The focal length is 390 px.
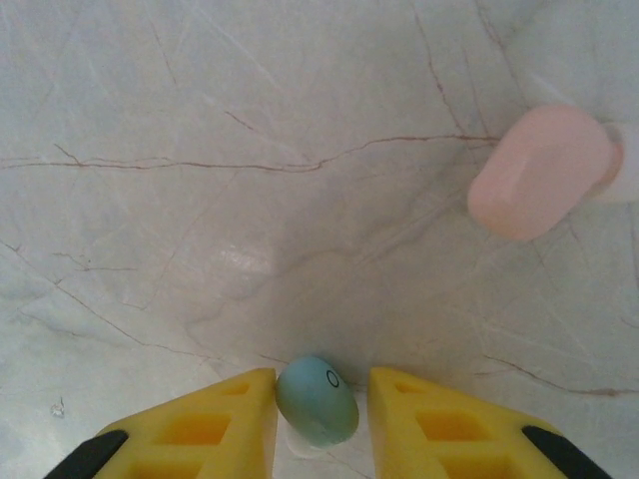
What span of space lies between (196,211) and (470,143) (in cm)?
5.9

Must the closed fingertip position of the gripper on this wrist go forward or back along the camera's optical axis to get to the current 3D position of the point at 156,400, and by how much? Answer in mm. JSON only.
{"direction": "forward", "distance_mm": 25}

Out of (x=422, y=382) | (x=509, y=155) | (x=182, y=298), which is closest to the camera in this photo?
(x=509, y=155)

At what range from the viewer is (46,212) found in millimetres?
103

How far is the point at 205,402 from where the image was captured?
0.238ft

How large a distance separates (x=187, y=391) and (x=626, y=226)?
11.1 centimetres

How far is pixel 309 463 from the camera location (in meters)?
0.109

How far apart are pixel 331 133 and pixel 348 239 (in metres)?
0.022

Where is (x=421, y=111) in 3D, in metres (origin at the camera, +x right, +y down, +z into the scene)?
(0.019, -0.023, 0.069)

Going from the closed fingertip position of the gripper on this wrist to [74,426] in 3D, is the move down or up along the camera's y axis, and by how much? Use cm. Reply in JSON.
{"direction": "down", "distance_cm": 3.0}

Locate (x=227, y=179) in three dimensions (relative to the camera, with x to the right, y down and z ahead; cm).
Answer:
(-1.9, -1.3, 8.4)

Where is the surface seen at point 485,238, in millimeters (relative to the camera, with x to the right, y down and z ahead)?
(32, -1, 74)

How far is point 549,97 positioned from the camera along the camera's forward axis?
6.3 centimetres

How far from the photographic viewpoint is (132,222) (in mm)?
96

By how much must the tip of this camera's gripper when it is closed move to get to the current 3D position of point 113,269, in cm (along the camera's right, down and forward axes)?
(-5.5, -2.7, 1.0)

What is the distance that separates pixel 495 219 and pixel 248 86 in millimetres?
51

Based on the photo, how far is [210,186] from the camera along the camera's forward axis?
86 mm

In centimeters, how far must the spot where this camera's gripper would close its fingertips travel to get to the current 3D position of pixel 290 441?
1.9

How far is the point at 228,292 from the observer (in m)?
0.095

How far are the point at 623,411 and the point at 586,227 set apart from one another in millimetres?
41

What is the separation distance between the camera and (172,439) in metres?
0.068

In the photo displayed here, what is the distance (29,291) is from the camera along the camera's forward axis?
0.381ft

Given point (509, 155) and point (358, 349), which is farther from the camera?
point (358, 349)

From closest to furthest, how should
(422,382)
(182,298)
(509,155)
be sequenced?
(509,155), (422,382), (182,298)

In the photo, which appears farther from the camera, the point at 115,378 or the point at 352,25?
the point at 115,378

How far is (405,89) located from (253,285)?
0.054 meters
